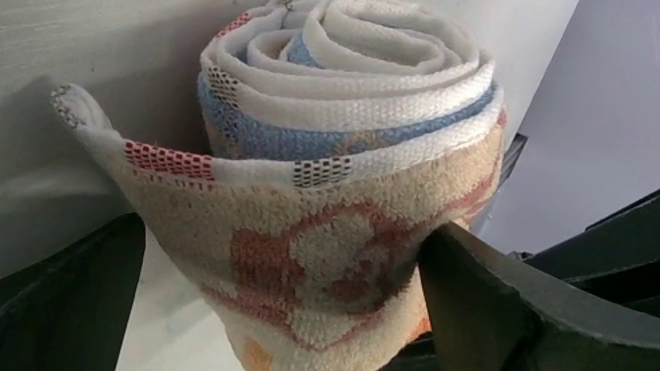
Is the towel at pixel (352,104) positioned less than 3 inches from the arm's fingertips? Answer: Yes.
